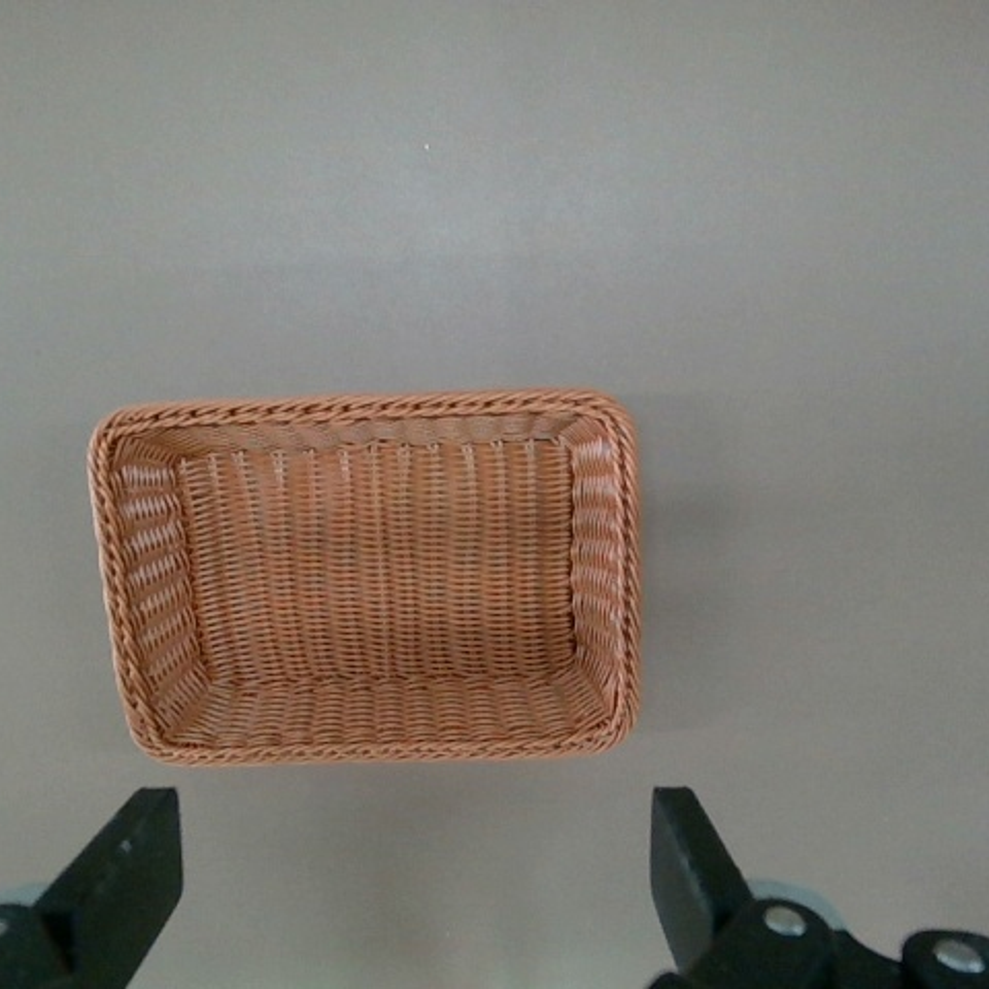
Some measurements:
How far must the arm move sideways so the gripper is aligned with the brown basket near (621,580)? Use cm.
right by 11
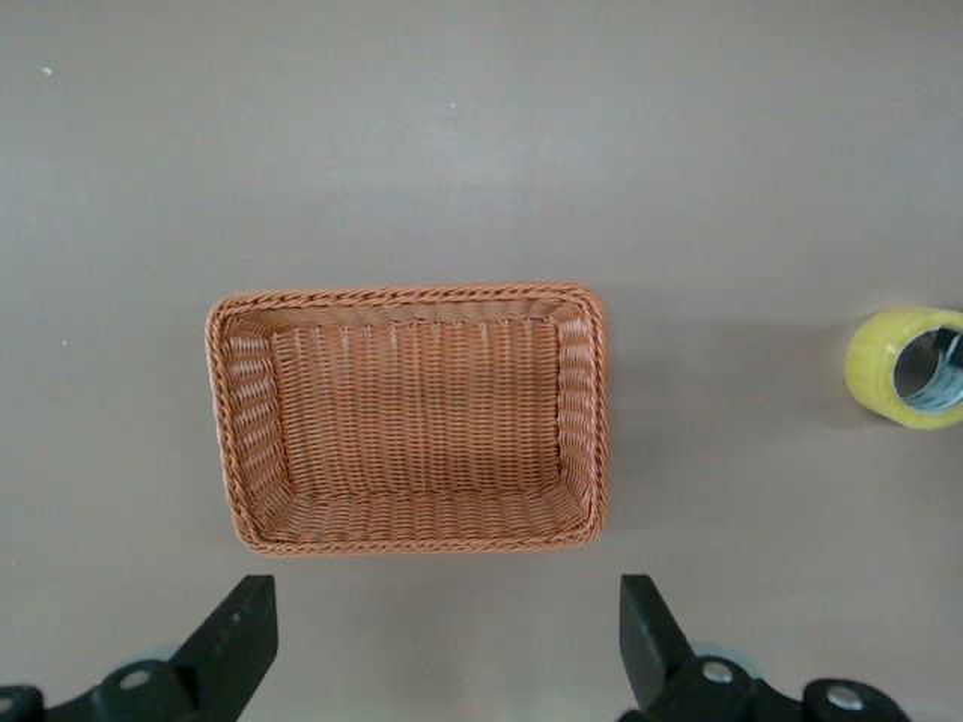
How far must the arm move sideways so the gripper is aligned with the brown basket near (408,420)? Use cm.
left by 7
